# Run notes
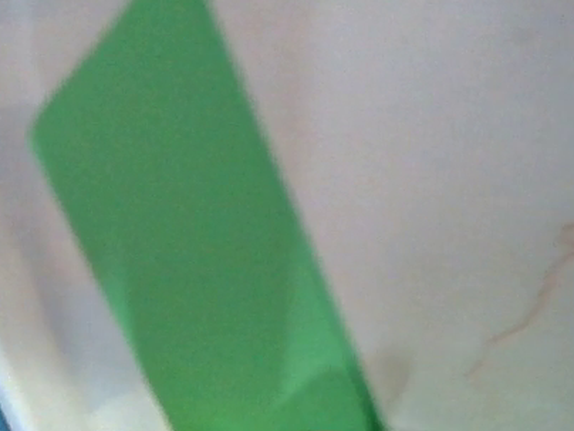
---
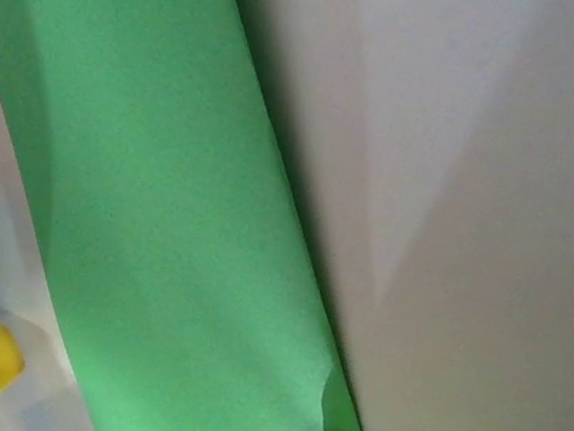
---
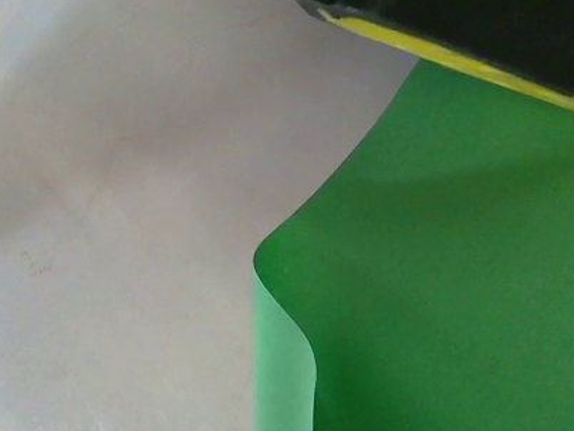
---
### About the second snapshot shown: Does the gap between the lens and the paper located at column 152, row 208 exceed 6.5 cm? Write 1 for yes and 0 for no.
1

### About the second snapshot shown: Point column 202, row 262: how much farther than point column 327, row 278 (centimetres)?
Point column 202, row 262 sits 2.0 cm further back.

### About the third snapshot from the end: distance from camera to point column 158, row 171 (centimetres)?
13.2 cm from the camera.

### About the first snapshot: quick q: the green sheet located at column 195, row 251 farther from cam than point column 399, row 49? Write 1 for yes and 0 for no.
1

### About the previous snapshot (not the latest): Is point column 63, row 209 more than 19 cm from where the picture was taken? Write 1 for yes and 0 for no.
0

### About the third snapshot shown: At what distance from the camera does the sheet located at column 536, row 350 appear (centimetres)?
It's roughly 10.6 cm from the lens.

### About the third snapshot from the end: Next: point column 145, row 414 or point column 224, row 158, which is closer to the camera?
Point column 224, row 158 is closer to the camera.

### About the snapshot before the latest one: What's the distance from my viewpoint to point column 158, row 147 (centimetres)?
The depth is 9.9 cm.

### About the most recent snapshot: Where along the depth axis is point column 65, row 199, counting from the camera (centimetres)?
Close to 21.5 cm.

